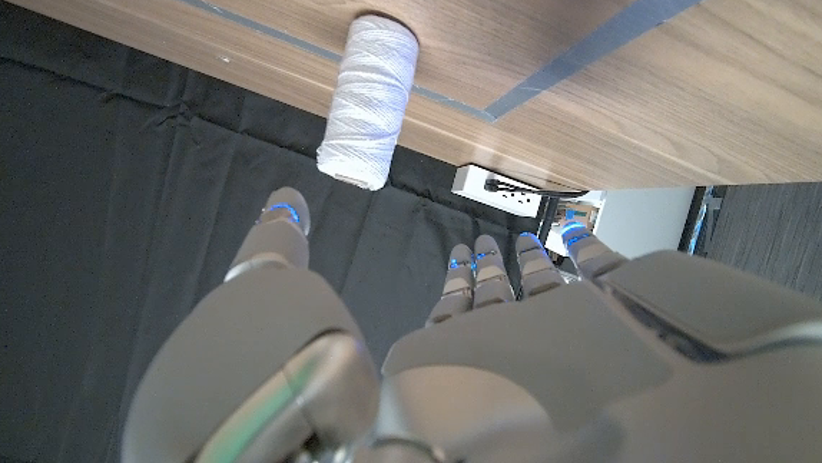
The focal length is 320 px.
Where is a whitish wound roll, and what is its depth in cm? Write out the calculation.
Position in the image: (381, 48)
Opposite edges: (334, 92), (404, 111)
Size in the image = √((404 - 334)² + (111 - 92)²) = 73 px
True size ≈ 4.8 cm
Depth = focal length · true size / size in the image = 320 · 4.8 / 73 = 21.0 cm
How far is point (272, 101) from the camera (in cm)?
61.2
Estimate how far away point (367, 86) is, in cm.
20.3
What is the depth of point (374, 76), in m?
0.203
